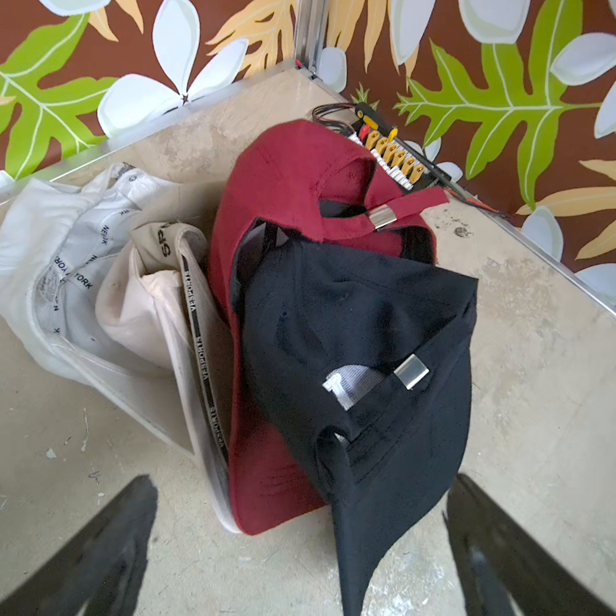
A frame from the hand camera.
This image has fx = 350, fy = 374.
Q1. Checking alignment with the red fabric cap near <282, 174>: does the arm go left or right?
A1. left

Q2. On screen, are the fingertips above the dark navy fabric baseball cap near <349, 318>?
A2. no

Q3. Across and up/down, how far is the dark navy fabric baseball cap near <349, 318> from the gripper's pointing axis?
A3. 3.5 centimeters right / 4.6 centimeters down

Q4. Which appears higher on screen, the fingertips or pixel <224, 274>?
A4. pixel <224, 274>

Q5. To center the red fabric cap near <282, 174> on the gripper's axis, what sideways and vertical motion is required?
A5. 1.2 centimeters left / 5.8 centimeters up

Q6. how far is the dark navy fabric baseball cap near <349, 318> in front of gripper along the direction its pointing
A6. ~17.4 centimeters

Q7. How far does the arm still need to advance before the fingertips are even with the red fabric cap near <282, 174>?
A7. ~14.8 centimeters

